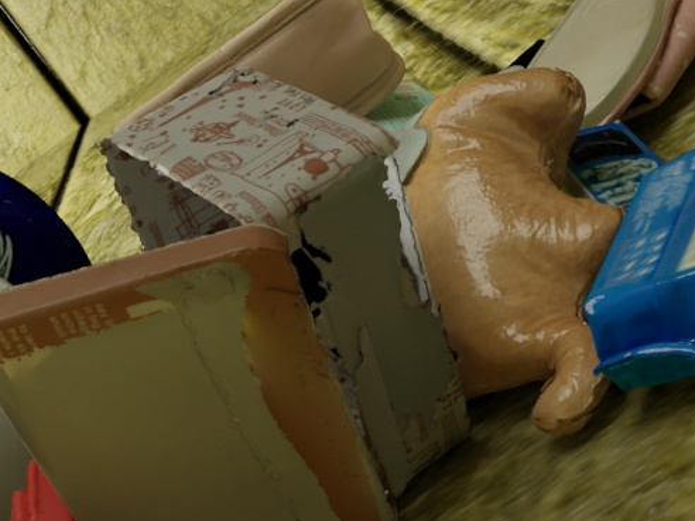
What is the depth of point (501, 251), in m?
0.593
